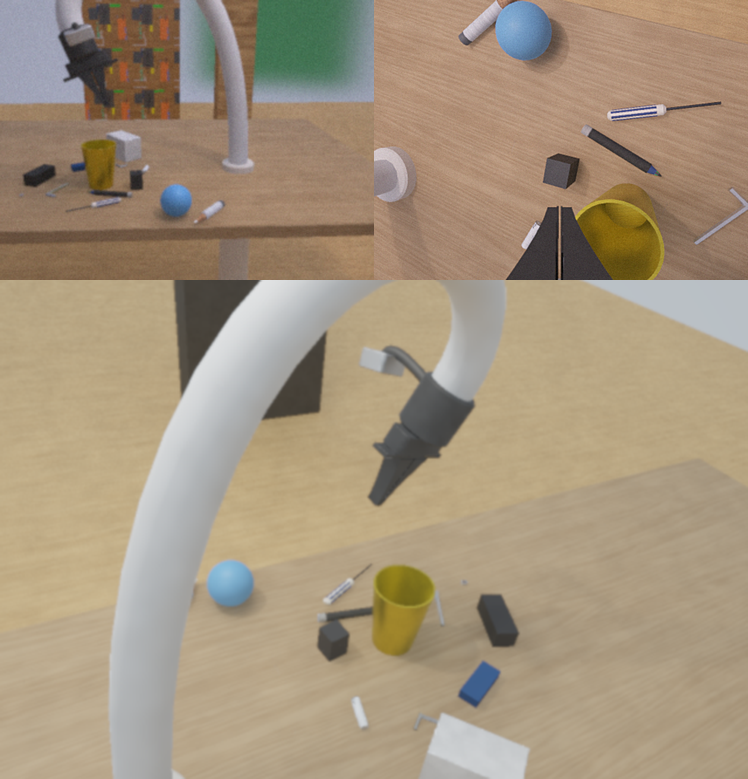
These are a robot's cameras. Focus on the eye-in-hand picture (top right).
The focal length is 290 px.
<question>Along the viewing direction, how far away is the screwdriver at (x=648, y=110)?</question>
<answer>32.6 cm</answer>
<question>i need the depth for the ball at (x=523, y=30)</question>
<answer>31.2 cm</answer>
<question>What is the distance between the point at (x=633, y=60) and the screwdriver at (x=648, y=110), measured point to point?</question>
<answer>6.4 cm</answer>
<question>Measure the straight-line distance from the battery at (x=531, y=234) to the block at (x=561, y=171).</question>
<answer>11.8 cm</answer>
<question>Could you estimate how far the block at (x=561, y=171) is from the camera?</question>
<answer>33.9 cm</answer>
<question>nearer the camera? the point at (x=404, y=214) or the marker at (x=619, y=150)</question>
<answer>The marker at (x=619, y=150)</answer>
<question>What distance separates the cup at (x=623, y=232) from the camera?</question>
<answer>34.7 cm</answer>
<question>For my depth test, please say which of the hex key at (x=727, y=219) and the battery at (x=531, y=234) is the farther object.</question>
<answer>The battery</answer>
